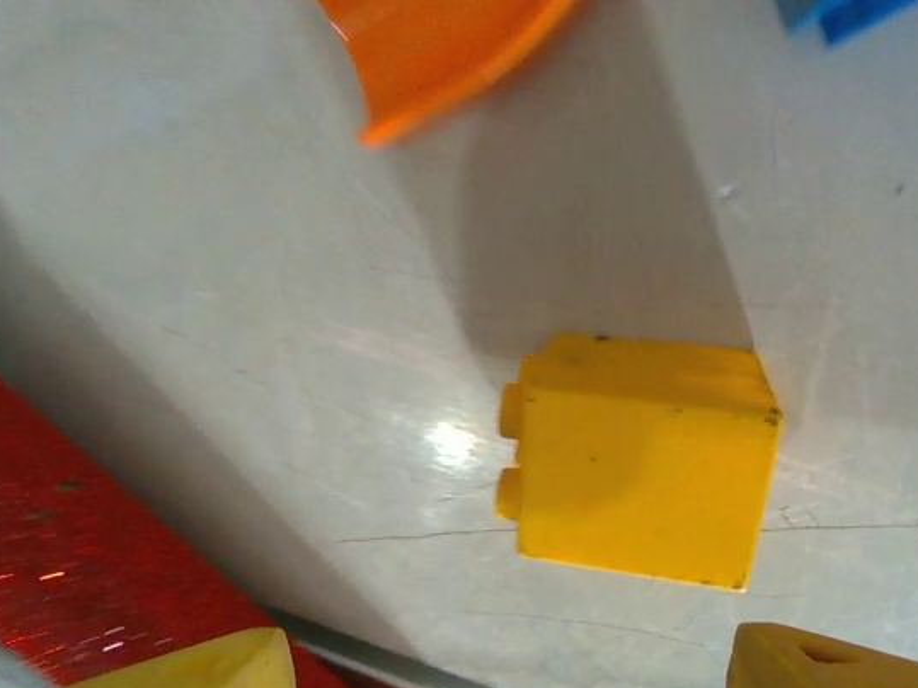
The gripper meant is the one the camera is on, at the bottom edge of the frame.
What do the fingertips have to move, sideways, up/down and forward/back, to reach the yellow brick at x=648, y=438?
right by 2.2 centimeters, up by 2.3 centimeters, forward by 2.3 centimeters
